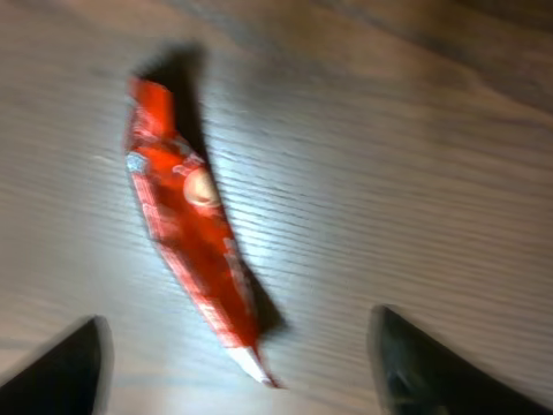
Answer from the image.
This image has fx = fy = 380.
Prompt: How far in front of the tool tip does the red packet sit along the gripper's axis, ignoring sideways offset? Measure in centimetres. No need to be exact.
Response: 6 centimeters

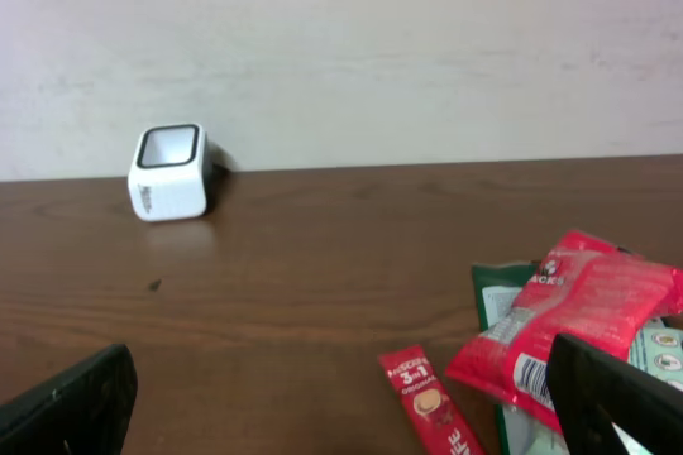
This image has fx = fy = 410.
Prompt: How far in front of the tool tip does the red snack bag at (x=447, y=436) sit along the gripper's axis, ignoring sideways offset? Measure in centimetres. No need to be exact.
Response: 9 centimeters

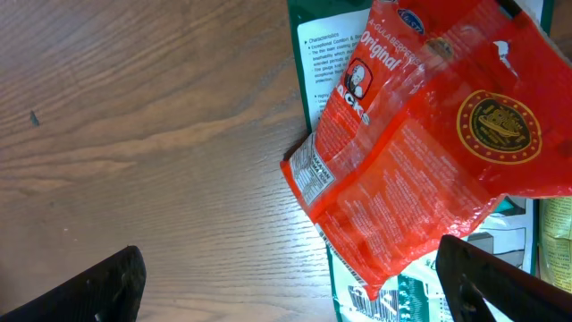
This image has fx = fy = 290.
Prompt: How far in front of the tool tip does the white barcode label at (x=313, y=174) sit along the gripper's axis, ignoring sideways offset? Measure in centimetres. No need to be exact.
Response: 8 centimeters

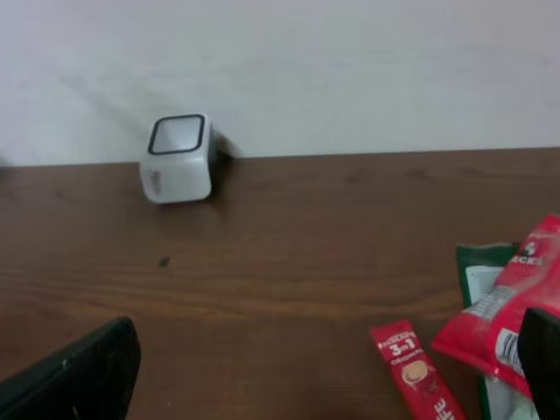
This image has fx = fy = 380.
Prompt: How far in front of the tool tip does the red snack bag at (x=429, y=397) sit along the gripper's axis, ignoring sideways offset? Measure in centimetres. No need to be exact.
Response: 10 centimeters

